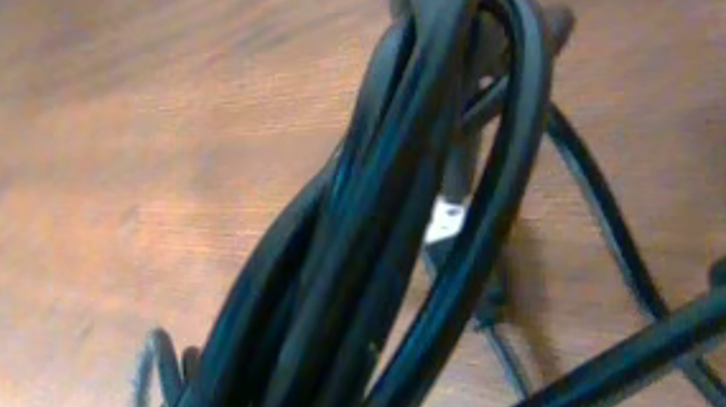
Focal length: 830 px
**Question:** At what distance from the camera does point column 683, row 26 appear?
**Answer:** about 7.2 in

**Question:** Which is closest to the camera between point column 6, row 161 and point column 100, row 214?
**Answer:** point column 100, row 214

**Question:** I'd like the distance from the camera to point column 128, row 85.
**Answer:** about 14.0 in

**Question:** Assess if point column 184, row 314 is at a larger distance from the camera than point column 80, row 16. Reply YES or NO.
**Answer:** NO

**Question:** If I'm looking through this camera, how far away is point column 276, row 171?
**Answer:** about 10.4 in

**Question:** Tell me how far it is between point column 100, row 214 and point column 184, row 314.
**Answer:** about 3.5 in

